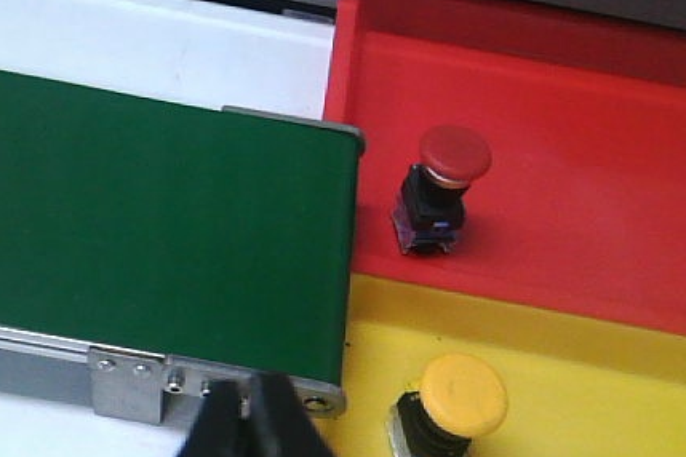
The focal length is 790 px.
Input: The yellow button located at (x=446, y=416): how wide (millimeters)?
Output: about 38 millimeters
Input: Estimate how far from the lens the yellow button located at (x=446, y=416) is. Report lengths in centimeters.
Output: about 32.9 centimeters
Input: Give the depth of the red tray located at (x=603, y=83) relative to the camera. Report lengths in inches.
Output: about 22.4 inches
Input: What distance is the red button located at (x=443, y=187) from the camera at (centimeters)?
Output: about 41.6 centimeters
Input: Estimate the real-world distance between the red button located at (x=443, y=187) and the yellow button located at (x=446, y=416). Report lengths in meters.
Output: about 0.134 meters
